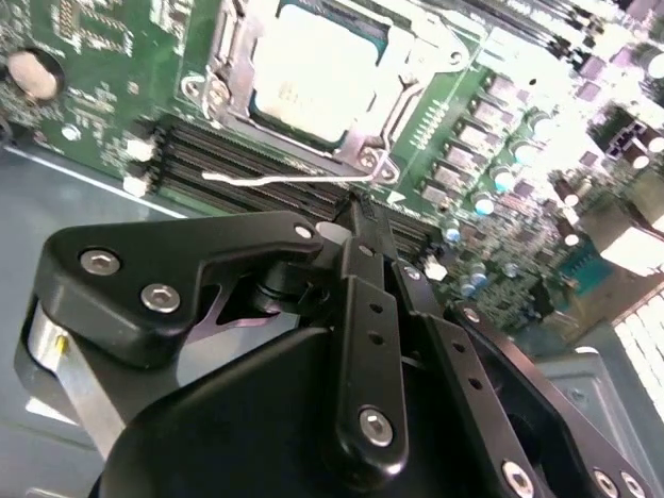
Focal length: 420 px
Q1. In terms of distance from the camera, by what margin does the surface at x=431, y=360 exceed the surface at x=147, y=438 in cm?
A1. 3.8

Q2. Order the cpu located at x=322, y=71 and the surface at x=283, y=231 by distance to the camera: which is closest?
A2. surface at x=283, y=231

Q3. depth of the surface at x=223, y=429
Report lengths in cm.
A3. 6.2

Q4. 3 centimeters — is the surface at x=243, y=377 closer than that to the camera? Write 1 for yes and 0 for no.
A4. 0

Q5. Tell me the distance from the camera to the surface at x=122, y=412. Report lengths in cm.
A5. 6.5

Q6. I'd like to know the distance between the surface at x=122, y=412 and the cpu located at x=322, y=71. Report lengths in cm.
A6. 14.0

